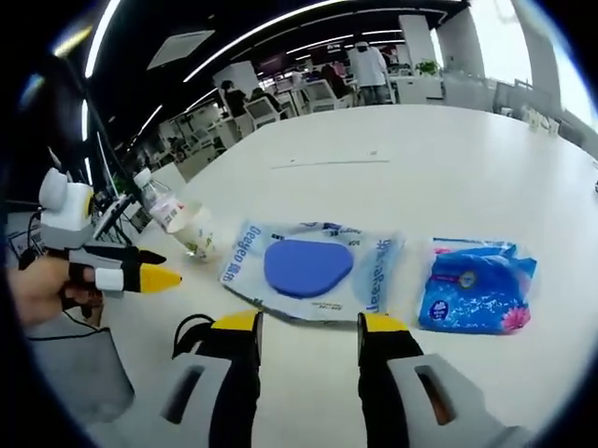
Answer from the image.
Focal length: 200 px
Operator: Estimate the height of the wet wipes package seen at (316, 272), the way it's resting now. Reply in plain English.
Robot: It's 1.0 in tall.
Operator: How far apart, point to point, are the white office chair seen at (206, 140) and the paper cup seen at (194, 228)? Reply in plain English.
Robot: Somewhere around 191.3 in.
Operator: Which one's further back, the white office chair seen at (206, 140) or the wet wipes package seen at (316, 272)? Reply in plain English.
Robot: My answer is the white office chair.
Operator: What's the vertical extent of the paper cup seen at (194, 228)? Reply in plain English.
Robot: It's 3.2 in tall.
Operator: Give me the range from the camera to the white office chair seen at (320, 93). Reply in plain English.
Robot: It's roughly 85.4 in from the lens.
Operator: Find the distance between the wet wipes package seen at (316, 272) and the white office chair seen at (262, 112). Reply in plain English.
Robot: My estimate is 114.9 in.
